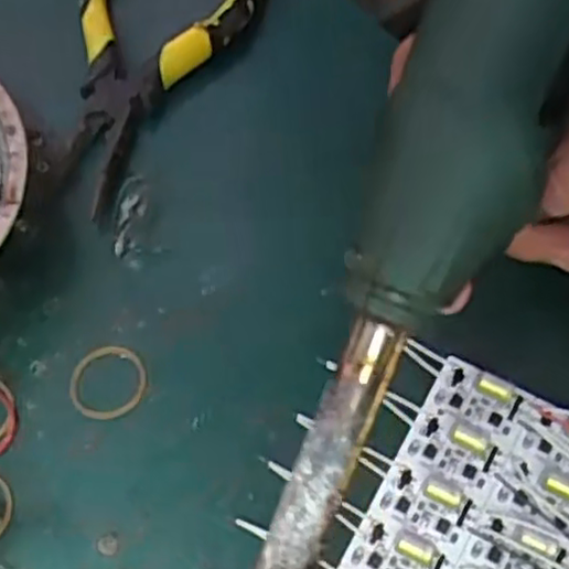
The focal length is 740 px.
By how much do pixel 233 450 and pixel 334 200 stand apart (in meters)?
0.12

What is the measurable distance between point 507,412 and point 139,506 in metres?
0.14

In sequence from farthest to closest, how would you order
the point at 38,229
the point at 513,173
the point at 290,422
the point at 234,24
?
the point at 234,24
the point at 38,229
the point at 290,422
the point at 513,173

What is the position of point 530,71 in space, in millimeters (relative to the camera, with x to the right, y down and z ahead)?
(52, -44, 174)

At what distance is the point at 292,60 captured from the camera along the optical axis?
351mm

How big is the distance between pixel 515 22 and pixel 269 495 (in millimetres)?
165

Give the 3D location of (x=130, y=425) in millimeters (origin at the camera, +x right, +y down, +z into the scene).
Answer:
(-58, 53, 273)

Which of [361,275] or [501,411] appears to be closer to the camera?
[361,275]

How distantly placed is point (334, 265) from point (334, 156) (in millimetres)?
53

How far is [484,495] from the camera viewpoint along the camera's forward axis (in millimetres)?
262

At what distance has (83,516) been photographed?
0.26 meters

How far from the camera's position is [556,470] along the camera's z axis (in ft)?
0.88

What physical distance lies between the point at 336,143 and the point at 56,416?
166 mm

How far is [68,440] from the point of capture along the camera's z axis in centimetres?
26.8

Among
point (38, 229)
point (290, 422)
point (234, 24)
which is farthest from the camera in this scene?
point (234, 24)

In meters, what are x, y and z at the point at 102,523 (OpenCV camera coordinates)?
(-0.066, 0.087, 0.255)

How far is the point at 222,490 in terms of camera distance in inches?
10.34

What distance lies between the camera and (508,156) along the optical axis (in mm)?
178

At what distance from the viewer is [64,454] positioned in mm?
266

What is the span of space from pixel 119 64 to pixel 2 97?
0.201 feet

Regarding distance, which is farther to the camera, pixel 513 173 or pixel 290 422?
pixel 290 422

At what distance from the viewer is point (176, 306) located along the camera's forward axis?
29.6 centimetres
